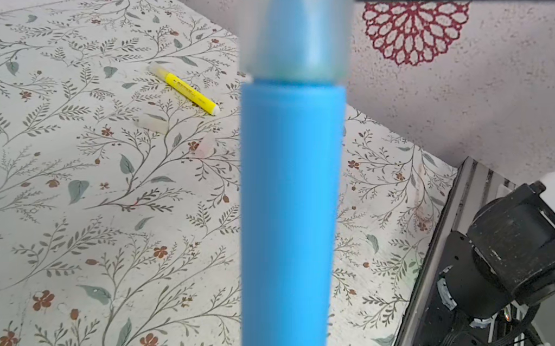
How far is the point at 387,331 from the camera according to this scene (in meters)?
0.37

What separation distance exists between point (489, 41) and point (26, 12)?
28.39 inches

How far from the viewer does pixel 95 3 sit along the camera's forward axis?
0.68m

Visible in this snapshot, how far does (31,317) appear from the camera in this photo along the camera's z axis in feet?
0.97

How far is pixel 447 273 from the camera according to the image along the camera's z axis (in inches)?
16.12

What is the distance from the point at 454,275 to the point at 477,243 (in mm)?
63

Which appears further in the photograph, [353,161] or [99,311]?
[353,161]

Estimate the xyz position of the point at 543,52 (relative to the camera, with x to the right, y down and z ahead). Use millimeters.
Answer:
(383, -160, 533)

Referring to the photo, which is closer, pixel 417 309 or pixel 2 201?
pixel 2 201

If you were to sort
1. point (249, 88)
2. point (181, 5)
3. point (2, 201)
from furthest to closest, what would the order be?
point (181, 5), point (2, 201), point (249, 88)

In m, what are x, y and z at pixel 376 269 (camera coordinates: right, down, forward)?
(0.117, 0.108, 0.423)

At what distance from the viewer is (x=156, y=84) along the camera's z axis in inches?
22.08

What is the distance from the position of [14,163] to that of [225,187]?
0.22 metres

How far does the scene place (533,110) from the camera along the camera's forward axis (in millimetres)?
569

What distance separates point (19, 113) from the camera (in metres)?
0.45

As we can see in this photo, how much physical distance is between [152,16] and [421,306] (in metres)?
0.65

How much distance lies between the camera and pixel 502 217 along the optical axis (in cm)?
33.3
